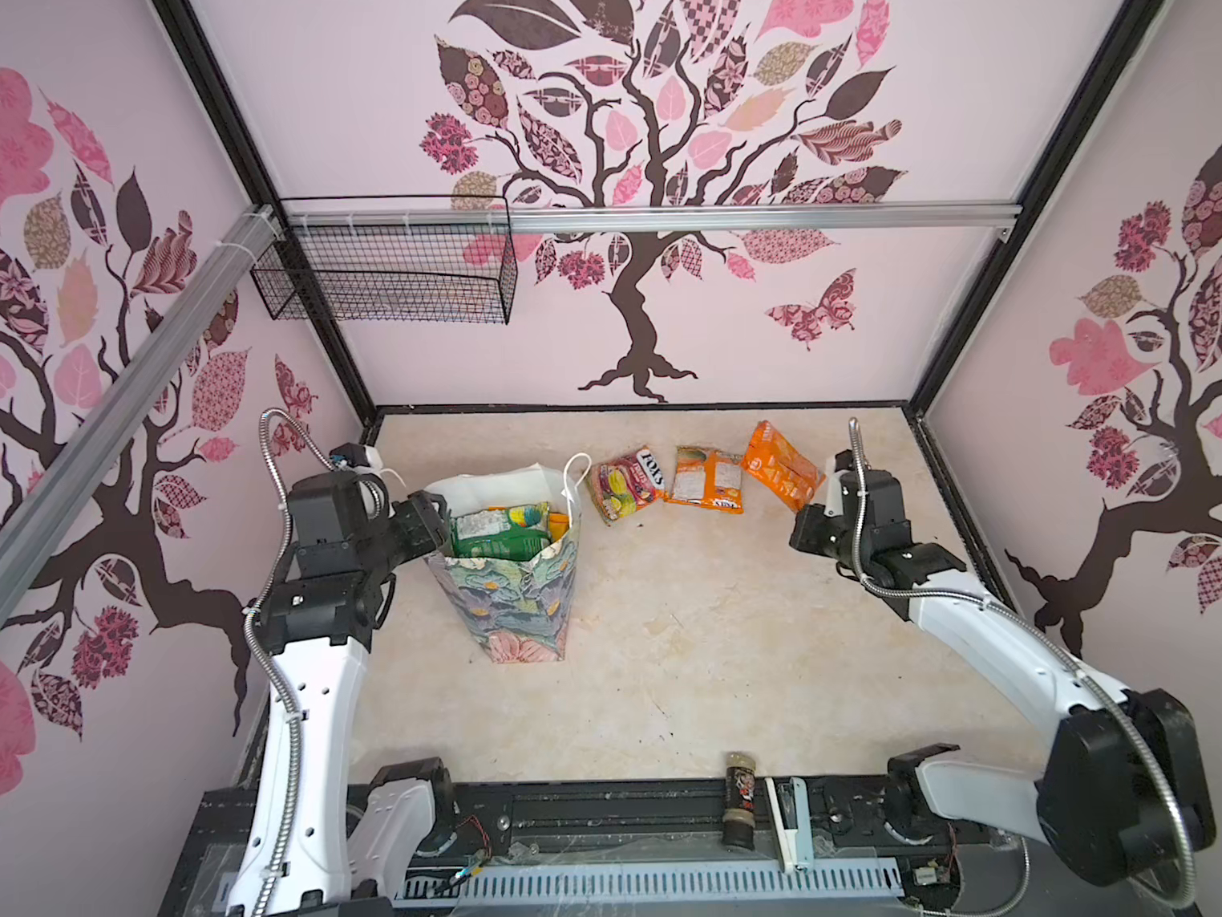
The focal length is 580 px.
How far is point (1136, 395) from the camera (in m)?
0.77
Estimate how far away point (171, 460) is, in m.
0.73
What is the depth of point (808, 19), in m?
0.75
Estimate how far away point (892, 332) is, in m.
1.17
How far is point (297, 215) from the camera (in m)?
0.93
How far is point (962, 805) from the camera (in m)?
0.59
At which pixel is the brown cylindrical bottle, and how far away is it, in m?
(738, 818), 0.733 m
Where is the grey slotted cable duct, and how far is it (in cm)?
(625, 882), 71.3 cm
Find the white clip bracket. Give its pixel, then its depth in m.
(798, 850), 0.707 m
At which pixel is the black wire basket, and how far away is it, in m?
(364, 256), 0.961 m
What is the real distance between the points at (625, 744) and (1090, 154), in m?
1.09
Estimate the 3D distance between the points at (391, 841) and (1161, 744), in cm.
63.0
